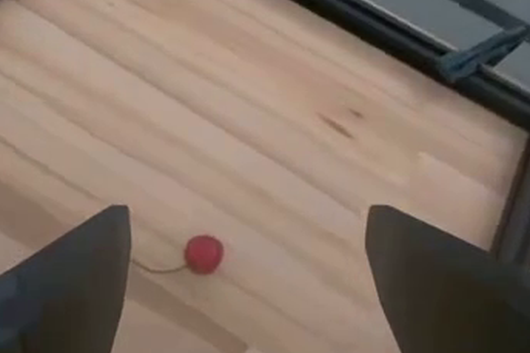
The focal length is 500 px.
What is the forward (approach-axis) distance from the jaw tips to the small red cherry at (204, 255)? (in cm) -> 17.6cm
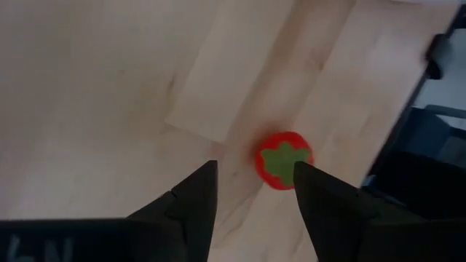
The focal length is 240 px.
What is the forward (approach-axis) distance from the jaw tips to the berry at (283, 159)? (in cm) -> 3.6cm
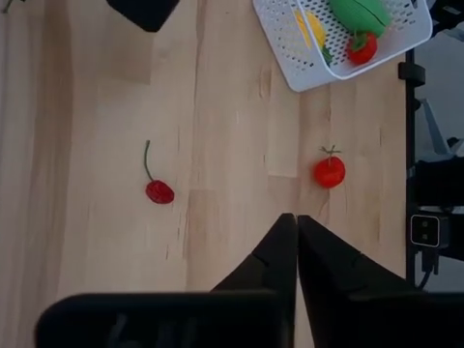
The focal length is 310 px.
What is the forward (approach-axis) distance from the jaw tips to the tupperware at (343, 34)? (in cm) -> 36.7cm
